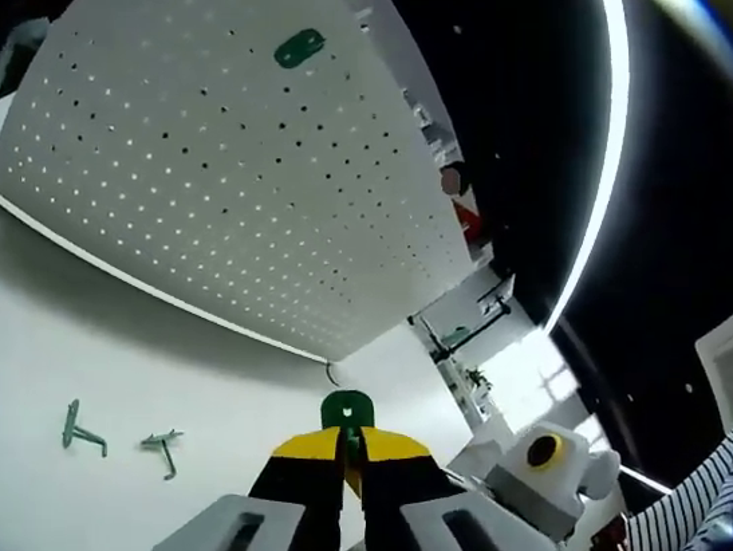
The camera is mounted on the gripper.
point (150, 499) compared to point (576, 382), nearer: Point (150, 499).
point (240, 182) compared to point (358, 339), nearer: Point (240, 182).
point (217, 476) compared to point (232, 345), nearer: Point (217, 476).
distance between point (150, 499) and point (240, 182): 12.3 inches.
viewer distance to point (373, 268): 17.0 inches.
